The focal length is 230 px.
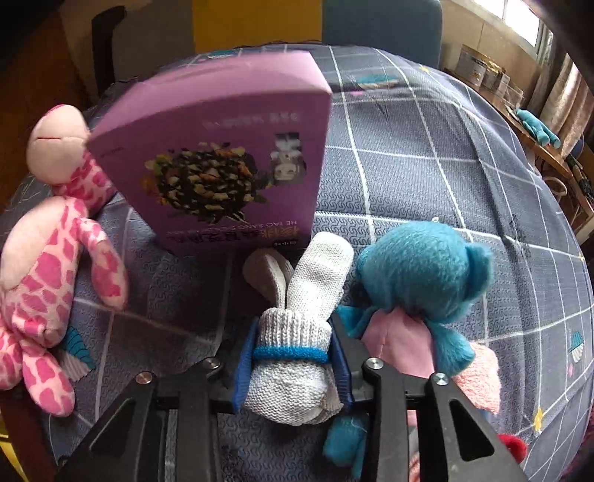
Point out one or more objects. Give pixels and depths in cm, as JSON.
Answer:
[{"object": "blue plush bear", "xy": [420, 274], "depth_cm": 9.5}, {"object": "purple box", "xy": [223, 163], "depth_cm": 8.3}, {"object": "white knitted sock", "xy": [297, 352], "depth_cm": 9.4}]

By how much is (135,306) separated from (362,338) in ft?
0.50

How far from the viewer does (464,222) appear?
17.4 cm

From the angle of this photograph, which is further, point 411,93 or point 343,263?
point 411,93

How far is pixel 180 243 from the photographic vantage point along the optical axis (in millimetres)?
139

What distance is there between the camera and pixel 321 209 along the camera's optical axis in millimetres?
180

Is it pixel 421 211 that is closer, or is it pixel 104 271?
pixel 104 271

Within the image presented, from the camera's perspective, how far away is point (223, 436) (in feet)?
0.32

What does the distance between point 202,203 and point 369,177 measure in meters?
0.16

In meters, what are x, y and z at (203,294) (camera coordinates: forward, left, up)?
(0.147, 0.061, -0.024)

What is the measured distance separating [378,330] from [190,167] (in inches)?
4.56

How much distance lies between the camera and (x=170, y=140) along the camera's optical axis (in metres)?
0.07

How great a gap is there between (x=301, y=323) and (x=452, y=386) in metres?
0.07

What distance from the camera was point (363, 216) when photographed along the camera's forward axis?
17.5 cm

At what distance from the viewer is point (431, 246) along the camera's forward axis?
0.10m

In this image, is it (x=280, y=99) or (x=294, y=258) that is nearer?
(x=280, y=99)

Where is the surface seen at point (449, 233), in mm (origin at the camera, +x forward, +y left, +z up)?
(96, -80, 13)

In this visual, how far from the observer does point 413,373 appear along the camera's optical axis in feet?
0.28
